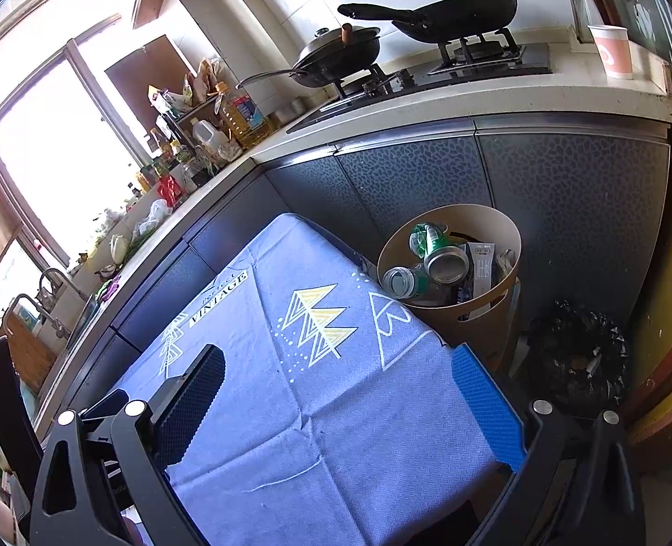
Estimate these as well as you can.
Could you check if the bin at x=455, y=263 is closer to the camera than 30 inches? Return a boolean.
true
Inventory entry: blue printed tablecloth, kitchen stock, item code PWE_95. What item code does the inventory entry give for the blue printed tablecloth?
The item code given is PWE_95.
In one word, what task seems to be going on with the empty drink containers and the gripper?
Tidying
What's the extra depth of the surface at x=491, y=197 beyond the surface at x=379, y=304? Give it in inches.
6.5 inches
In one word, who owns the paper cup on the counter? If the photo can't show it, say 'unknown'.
Unknown
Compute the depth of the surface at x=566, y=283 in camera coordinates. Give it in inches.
19.0 inches
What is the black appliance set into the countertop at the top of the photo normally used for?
It is normally used for cooking food.
